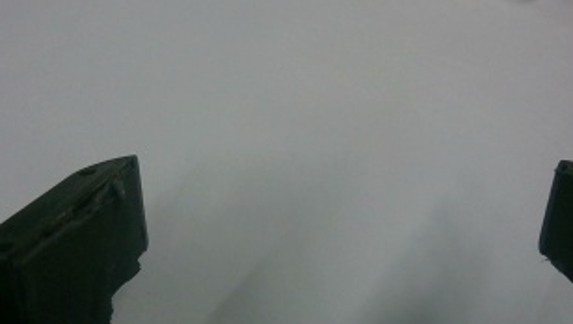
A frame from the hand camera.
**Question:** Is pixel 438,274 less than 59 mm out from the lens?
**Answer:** no

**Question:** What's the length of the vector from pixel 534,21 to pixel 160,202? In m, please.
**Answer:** The direct distance between pixel 534,21 and pixel 160,202 works out to 0.205 m.

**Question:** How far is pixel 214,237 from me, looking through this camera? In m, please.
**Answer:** In camera coordinates, pixel 214,237 has a depth of 0.134 m.

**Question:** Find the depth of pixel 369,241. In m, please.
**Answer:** From the lens, pixel 369,241 is about 0.134 m away.

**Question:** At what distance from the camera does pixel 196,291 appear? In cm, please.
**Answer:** Pixel 196,291 lies at roughly 12.4 cm from the camera.

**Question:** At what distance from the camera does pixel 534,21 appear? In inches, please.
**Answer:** The estimated depth of pixel 534,21 from the camera is 8.1 in.

